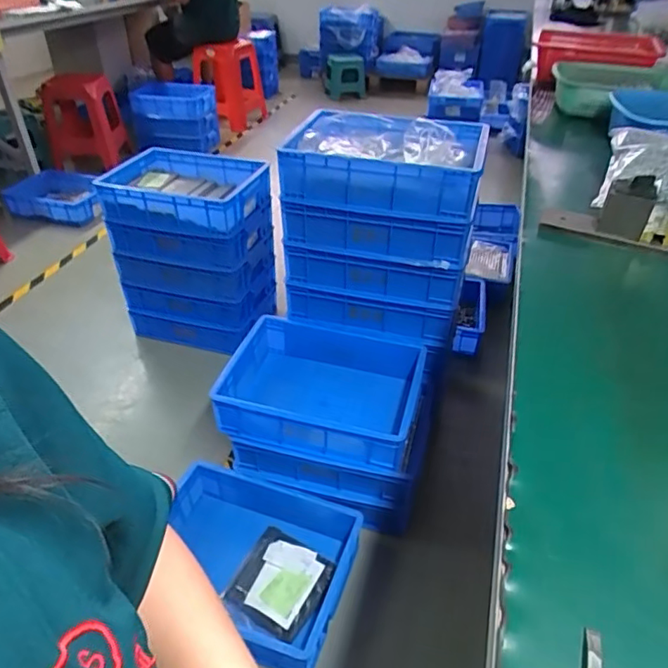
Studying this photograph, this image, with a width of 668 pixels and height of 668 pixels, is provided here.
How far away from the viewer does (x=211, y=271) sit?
1.522 metres

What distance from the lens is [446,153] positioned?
3.492 feet

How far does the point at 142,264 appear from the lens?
1572 mm

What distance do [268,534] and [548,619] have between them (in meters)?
0.941

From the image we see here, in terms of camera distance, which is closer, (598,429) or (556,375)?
(598,429)

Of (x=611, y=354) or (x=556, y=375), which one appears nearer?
(x=556, y=375)

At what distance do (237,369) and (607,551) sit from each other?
36.23 inches

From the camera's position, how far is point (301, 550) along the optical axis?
1138 millimetres

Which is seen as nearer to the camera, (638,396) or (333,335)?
(638,396)

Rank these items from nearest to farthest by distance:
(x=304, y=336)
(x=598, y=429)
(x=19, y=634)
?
(x=19, y=634) → (x=598, y=429) → (x=304, y=336)

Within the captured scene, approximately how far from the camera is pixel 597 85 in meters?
1.122

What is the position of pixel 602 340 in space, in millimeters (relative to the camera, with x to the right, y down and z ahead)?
(299, 7, 607)

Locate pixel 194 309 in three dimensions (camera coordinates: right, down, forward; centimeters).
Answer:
(-41.7, -7.2, 162.9)

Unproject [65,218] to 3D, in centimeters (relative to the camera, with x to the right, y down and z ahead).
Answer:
(-111.7, -48.0, 226.6)

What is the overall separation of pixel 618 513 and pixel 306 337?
96.9 cm

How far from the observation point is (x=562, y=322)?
61.4 centimetres

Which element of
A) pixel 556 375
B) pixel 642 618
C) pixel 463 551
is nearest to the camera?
pixel 642 618

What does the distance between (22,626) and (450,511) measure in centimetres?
119.5

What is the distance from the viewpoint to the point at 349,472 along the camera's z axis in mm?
1116

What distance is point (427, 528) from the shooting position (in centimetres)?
123.1

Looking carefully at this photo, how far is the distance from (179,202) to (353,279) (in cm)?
51.7

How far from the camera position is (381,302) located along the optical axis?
1.232 meters

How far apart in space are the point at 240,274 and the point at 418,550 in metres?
0.854
